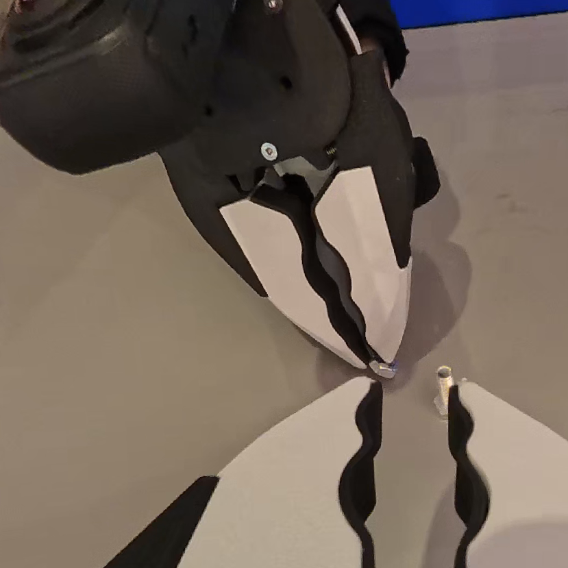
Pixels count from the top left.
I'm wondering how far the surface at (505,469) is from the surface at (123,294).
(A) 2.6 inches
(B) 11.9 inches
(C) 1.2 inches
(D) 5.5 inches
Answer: B
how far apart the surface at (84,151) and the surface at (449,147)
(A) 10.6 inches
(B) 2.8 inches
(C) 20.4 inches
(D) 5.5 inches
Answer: A
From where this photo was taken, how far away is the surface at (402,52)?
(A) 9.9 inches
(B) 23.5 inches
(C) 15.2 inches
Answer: A
